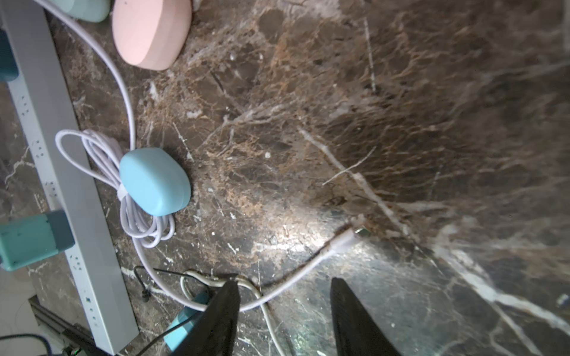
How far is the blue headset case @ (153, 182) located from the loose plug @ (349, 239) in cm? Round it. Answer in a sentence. The actual distance between the blue headset case @ (153, 182) and the loose plug @ (349, 239) is close to 14 centimeters.
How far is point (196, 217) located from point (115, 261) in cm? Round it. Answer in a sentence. The actual distance between point (196, 217) and point (115, 261) is close to 17 centimeters.
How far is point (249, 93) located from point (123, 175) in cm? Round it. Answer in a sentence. The actual distance between point (249, 93) and point (123, 175) is close to 12 centimeters.
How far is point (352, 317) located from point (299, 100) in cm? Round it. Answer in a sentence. The actual distance between point (352, 317) and point (299, 100) is close to 10 centimeters.
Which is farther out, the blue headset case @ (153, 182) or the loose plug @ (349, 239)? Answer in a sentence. From the camera's viewpoint, the farther of the blue headset case @ (153, 182) and the loose plug @ (349, 239) is the blue headset case.
